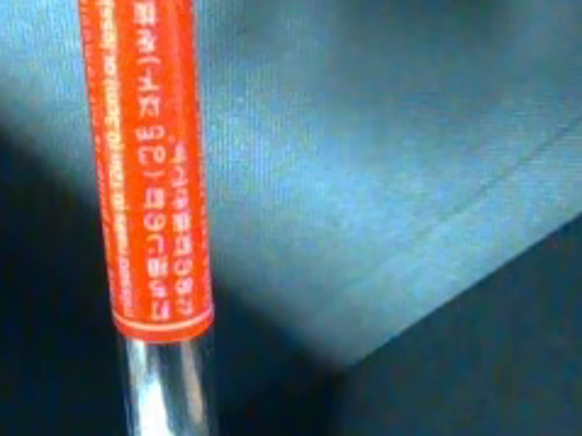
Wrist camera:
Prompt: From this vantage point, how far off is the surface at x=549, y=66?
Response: Roughly 5.8 in from the viewpoint.

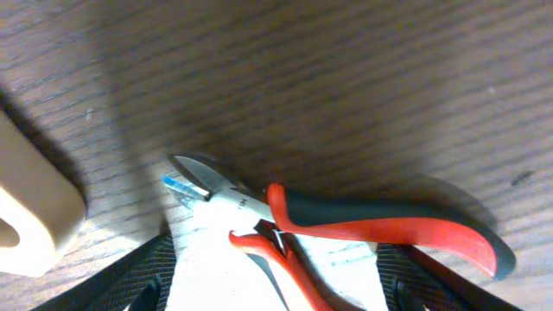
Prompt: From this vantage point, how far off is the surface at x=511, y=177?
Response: Roughly 3.4 in from the viewpoint.

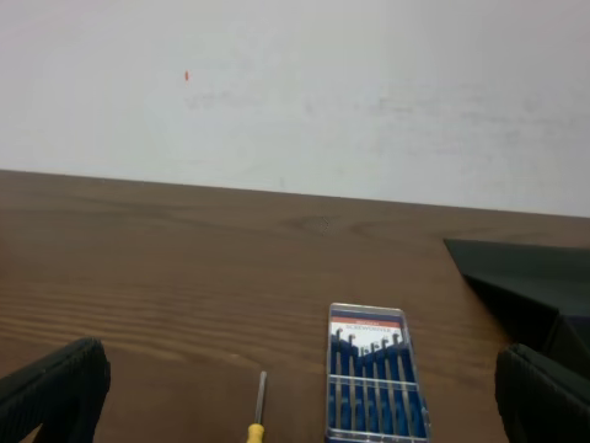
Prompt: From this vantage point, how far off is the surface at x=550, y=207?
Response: Roughly 23.5 in from the viewpoint.

